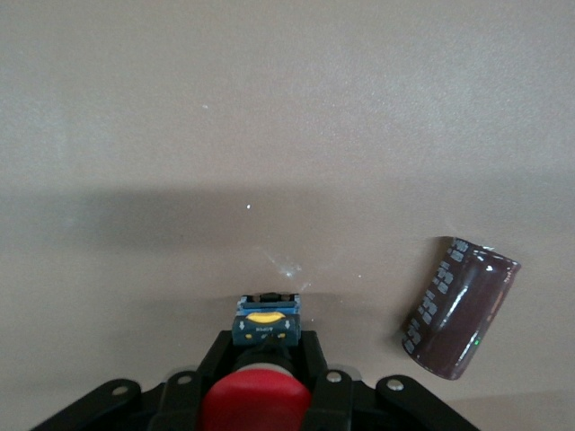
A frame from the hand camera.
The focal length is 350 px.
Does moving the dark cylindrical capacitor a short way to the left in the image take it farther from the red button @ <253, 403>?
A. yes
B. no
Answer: B
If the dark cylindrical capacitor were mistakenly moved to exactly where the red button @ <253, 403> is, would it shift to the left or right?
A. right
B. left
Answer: B
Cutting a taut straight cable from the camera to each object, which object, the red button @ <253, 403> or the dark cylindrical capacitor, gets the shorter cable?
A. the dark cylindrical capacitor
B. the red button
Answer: B
